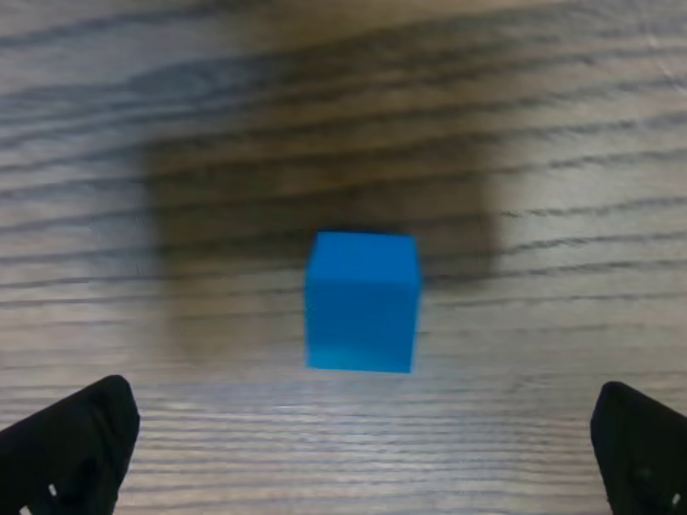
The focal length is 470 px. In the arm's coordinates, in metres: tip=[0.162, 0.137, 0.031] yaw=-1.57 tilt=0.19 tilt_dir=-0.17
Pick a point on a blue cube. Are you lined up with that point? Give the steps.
Blue cube: at (362, 303)
Going straight down, the gripper lands at: (368, 358)
Error right in the image ≈ 0.000 m
Error up in the image ≈ 0.015 m
Image right, in the arm's axes = (cos(yaw), sin(yaw)) = (cos(-1.57), sin(-1.57)) = (0.001, -1.000)
Image up, in the arm's axes = (-sin(yaw), cos(yaw)) = (1.000, 0.001)
Move = error right × image right + error up × image up = 0.000 × (0.001, -1.000) + 0.015 × (1.000, 0.001) = (0.015, 0.000) m
New position = tip + move = (0.162, 0.137) + (0.015, 0.000) = (0.177, 0.137) m
Length of the move = √(0.015² + 0.000²) = 0.015 m
Lined up (within 0.02 m)? 0.015 < 0.02, so yes
